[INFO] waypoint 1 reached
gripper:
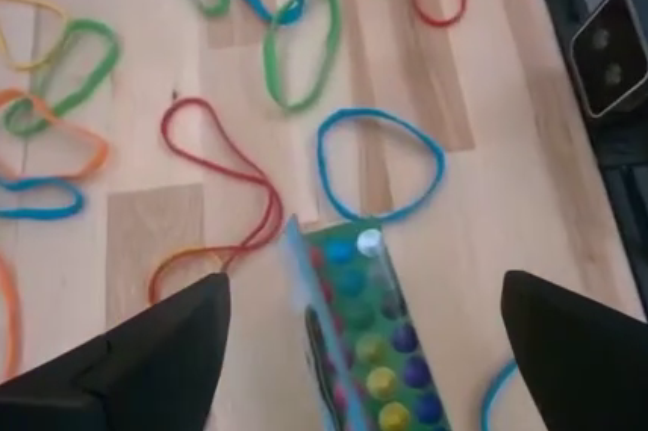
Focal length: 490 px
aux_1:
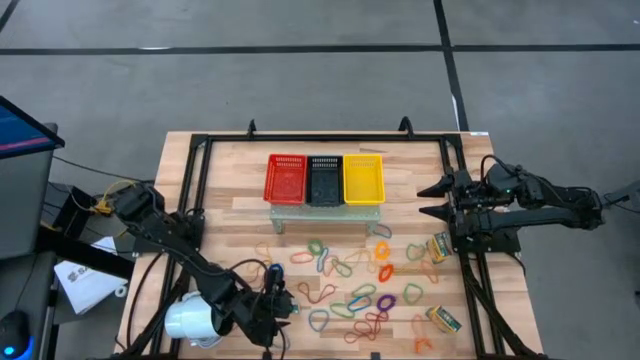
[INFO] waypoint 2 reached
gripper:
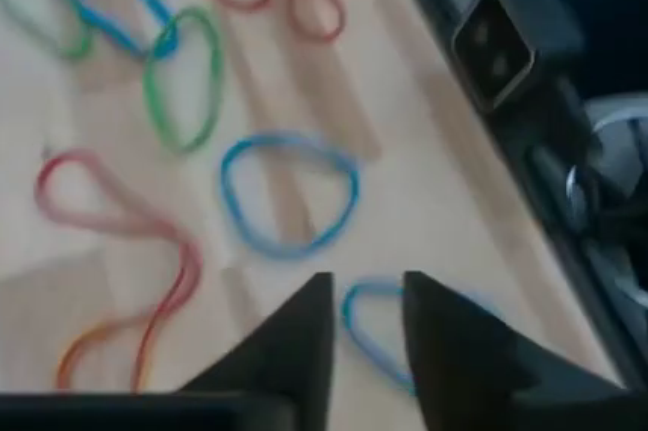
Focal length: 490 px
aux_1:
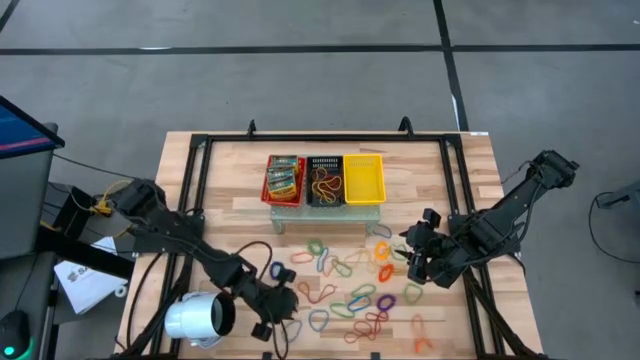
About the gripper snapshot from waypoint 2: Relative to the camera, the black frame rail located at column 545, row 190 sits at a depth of 23 cm.
